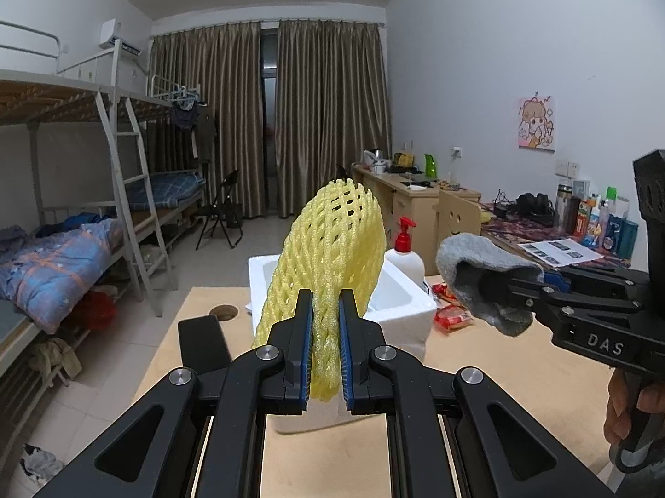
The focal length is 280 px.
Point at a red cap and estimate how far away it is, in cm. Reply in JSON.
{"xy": [402, 245], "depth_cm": 41.9}
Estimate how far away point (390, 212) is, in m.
2.260
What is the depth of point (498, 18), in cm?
120.8
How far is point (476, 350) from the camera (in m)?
0.384
